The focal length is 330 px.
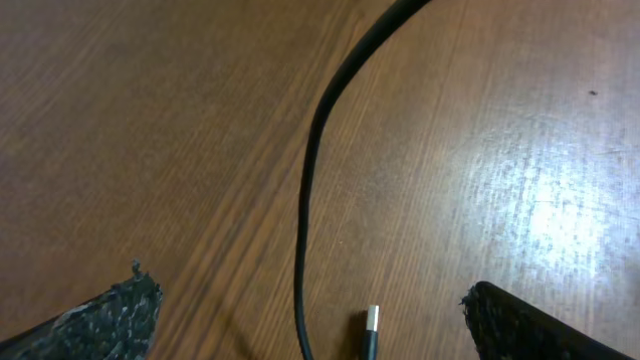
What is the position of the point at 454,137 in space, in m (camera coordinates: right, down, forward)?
(0.087, -0.028, 0.211)

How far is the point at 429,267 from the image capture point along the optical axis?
7.03 inches

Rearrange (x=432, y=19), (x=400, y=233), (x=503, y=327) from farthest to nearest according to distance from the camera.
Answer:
(x=432, y=19)
(x=400, y=233)
(x=503, y=327)

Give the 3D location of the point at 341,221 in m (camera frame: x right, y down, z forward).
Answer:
(0.012, 0.024, 0.188)

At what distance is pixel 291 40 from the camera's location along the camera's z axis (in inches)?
9.55

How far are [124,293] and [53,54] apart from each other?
0.806 ft

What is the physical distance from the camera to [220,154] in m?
0.204

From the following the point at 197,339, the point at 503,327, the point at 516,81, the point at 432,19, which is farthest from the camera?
the point at 432,19

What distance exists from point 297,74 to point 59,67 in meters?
0.170

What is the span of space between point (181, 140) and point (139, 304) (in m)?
0.143

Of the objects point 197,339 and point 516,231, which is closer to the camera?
point 197,339

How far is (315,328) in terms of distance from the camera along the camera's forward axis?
0.166m

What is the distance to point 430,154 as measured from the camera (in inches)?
8.12

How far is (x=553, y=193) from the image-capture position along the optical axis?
19.7 centimetres

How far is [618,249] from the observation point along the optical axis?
0.602ft

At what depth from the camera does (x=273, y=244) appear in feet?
0.599

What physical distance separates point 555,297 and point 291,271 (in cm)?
14.2

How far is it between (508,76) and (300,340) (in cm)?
22.2

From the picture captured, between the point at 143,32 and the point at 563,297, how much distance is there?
32.4 centimetres

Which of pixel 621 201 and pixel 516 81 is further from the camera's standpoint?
pixel 516 81

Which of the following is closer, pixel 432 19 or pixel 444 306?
pixel 444 306

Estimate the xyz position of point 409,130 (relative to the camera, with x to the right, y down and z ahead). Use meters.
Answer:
(0.058, -0.032, 0.213)

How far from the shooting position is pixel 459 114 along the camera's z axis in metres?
0.219
